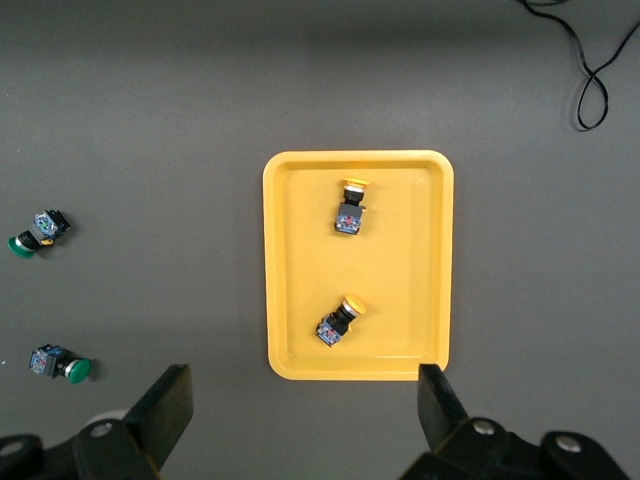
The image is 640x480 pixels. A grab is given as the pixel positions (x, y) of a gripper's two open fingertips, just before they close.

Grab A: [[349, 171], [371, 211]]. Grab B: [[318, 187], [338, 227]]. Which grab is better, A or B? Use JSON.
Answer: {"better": "A", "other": "finger_hits_object"}

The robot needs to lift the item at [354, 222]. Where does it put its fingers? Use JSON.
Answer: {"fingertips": [[333, 201], [370, 210]]}

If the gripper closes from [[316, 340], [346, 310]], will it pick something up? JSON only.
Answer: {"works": false, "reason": "finger_hits_object"}

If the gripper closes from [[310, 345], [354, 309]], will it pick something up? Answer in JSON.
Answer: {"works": false, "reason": "finger_hits_object"}

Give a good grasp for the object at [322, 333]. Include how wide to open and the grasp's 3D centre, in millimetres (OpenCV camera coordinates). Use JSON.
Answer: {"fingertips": [[325, 304], [352, 329]], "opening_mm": 56, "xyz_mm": [25, 113, 580]}

